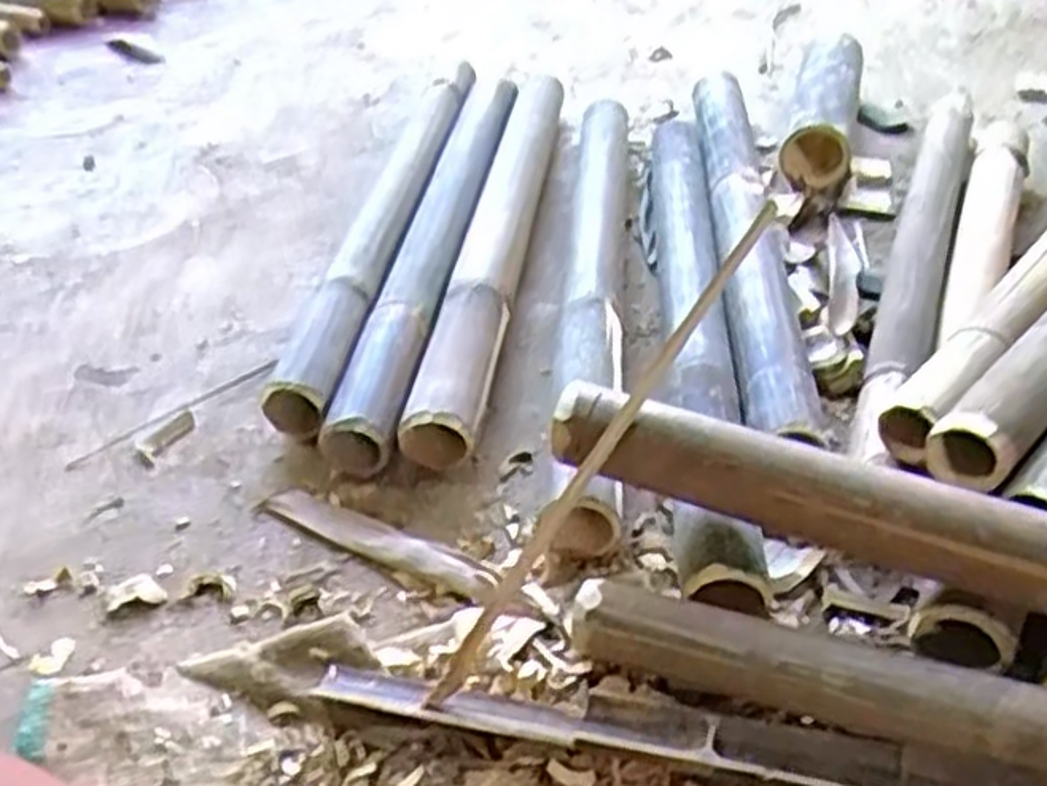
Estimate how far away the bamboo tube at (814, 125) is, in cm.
115.6
